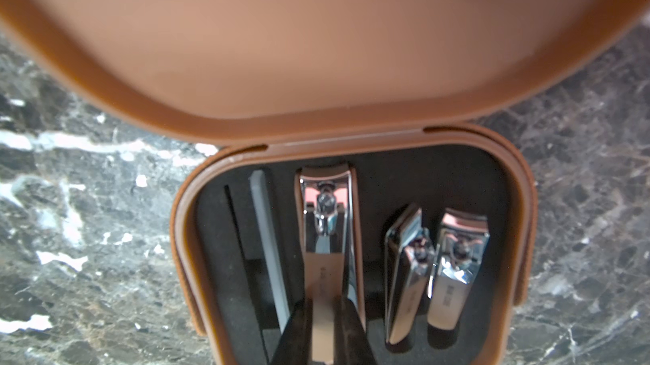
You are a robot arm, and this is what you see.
Does reaching the slim grey nail file at column 268, row 246 mean moving the hand left or right?

Hmm, left.

In the wrist view, how should the gripper be shifted to sit in line with the large rose-gold metal nail clipper at column 329, row 246? A rough figure will do.

You'd go 0.00 m right and 0.03 m up.

In this wrist-cam shot, should you move up or down to point straight at the slim grey nail file at column 268, row 246?

Should be up.

